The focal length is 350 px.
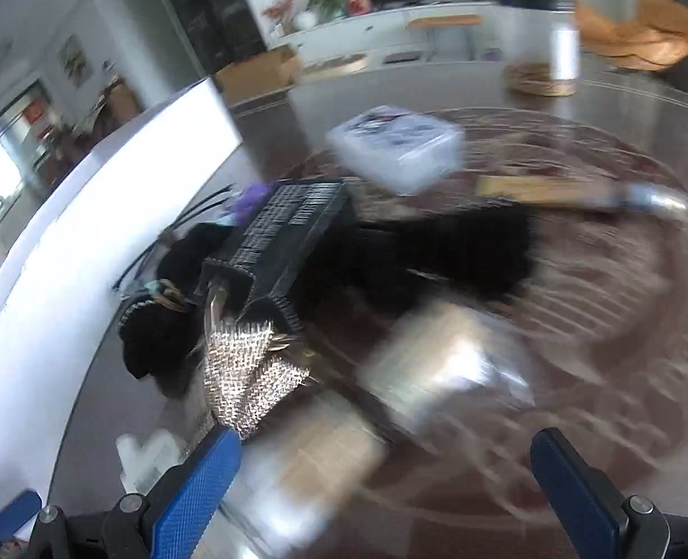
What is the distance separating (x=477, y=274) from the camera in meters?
0.14

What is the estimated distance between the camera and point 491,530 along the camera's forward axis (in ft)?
0.30

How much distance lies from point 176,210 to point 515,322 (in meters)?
0.32

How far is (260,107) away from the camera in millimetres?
495

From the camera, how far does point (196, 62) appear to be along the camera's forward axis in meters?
2.84

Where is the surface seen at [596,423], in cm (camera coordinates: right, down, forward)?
(9.9, 5.4, 10.1)

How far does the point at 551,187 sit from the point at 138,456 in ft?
0.90

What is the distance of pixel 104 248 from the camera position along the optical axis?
0.25 m

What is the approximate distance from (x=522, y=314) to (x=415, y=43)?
2.69 metres

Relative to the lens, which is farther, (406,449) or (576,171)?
(576,171)

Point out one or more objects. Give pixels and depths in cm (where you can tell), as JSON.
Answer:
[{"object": "clear plastic case", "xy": [400, 147]}, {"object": "white box", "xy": [69, 259]}, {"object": "black carton", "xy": [288, 237], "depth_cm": 17.5}]

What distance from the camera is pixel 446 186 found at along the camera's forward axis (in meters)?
0.22

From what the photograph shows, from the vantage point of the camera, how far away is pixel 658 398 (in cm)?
9.4

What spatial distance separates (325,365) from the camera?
0.16m

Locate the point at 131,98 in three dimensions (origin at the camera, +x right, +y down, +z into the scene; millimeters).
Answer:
(-2464, -2150, 3032)

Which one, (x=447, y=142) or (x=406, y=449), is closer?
(x=406, y=449)

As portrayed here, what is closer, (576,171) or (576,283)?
(576,283)

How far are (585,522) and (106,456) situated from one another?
25.3 centimetres
